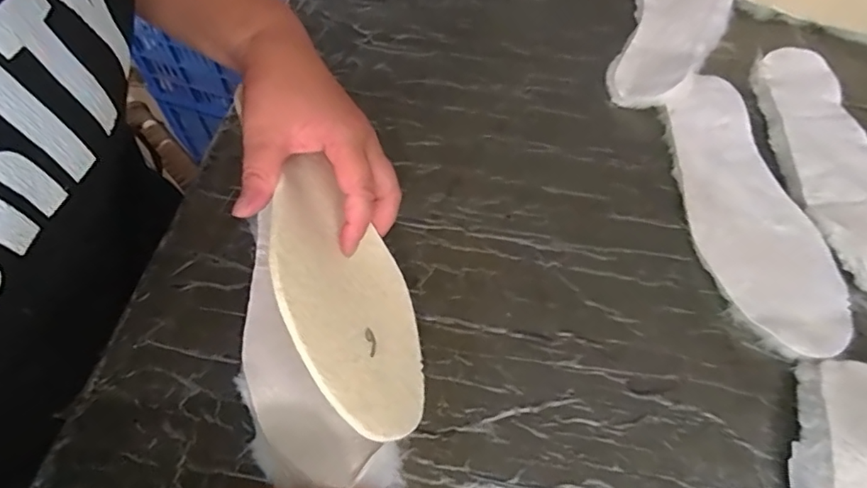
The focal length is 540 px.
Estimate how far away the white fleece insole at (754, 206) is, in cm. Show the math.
Opposite edges: (678, 85), (834, 355)
Real span ≈ 25.5 cm
Span in pixels = √((834 − 678)² + (355 − 85)²) = 312 px
Depth = focal length × real span ÷ span in pixels = 540 × 25.5 ÷ 312 = 44.1 cm
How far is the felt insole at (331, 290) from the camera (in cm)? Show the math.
Opposite edges: (288, 160), (406, 436)
Real span ≈ 18.3 cm
Span in pixels = √((406 − 288)² + (436 − 160)²) = 300 px
Depth = focal length × real span ÷ span in pixels = 540 × 18.3 ÷ 300 = 32.9 cm
